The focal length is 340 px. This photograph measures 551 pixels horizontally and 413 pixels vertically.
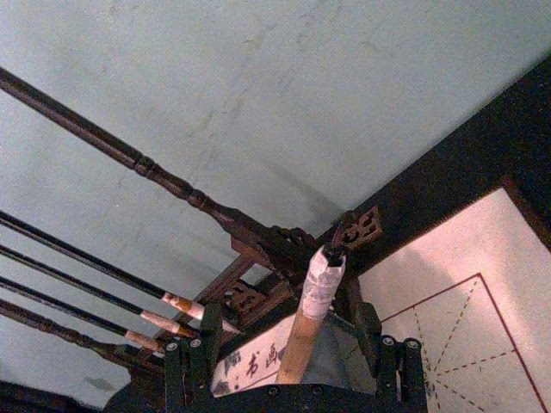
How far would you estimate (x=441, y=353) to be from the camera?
0.21 metres

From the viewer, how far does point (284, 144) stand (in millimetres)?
335

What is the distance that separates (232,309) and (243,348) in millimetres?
117

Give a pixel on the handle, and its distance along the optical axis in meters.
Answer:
[306, 330], 0.157 meters

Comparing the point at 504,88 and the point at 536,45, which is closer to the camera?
the point at 536,45

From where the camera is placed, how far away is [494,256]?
0.21 meters

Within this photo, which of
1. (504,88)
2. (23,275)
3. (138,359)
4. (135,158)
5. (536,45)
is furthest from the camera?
(23,275)

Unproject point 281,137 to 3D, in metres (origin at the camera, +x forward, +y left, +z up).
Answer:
(0.330, -0.008, 0.068)

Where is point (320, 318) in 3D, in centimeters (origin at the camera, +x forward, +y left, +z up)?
(15.4, -2.1, -5.1)

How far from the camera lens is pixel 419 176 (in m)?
0.31

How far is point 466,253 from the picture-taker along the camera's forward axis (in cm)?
22.6

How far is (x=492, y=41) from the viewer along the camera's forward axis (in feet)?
0.86

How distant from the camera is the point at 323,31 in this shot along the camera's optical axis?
0.873 ft

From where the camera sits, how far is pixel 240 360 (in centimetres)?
39.6

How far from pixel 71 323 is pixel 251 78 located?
552mm

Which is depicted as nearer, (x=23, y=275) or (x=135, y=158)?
(x=135, y=158)

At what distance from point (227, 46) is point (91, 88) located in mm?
134

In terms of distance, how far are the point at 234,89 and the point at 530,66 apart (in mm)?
246
